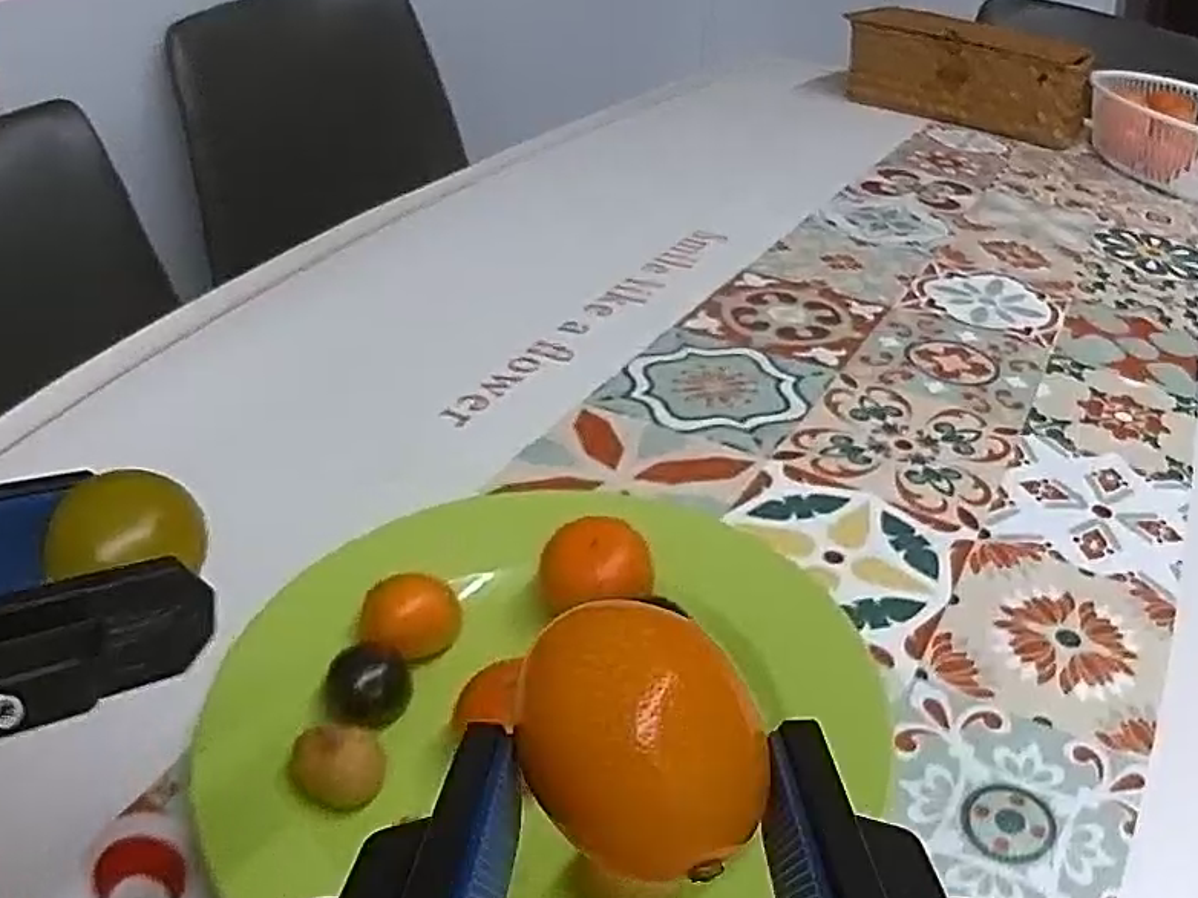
Question: From this camera angle, which side of the orange at (x=639, y=734) should you search to find the dark wrinkled fruit at (x=366, y=685): left or right?
Answer: left

Question: Would the orange at (x=639, y=734) need a longer hook than the dark wrinkled fruit at (x=366, y=685) to pull it in to the camera?
Answer: no

Question: In the camera view, does sliding the orange at (x=639, y=734) toward the dark wrinkled fruit at (x=366, y=685) mean moving it left or right?
Answer: left

Question: Making a collage where they overlap and the real depth order is kept, which of the dark wrinkled fruit at (x=366, y=685) or the orange at (x=639, y=734) goes behind?
Answer: the dark wrinkled fruit

